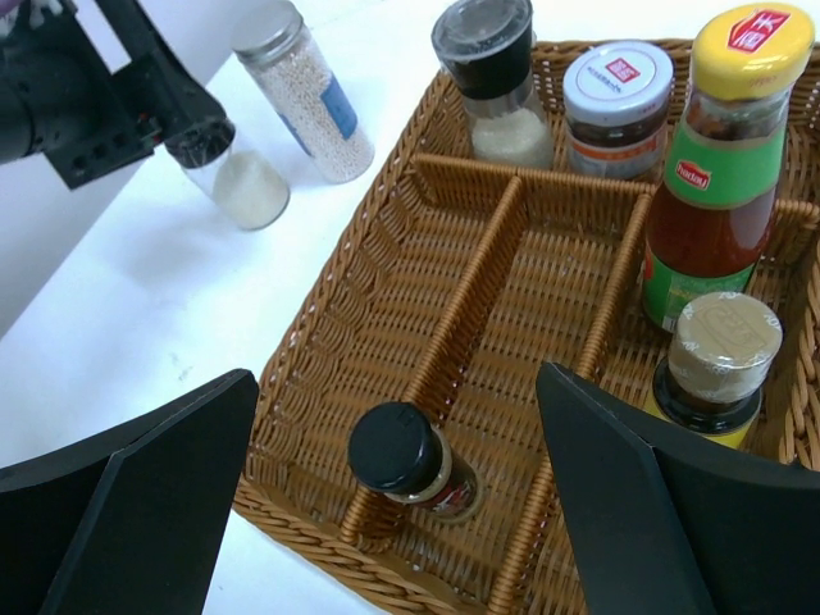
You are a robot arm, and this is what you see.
Query: What's the sideways correction so the jaws line up with the pale round lid at pixel column 619, row 82? No need to be exact.
Result: Looks like 13 cm to the right.
Query: remaining TCP advance to the pale round lid at pixel column 619, row 82? No need to be exact.
Result: Around 21 cm to go.
Query: Could you estimate how far the black cap at pixel column 393, row 447 is from the camera? No need to be exact.
Result: Looks like 22 cm.
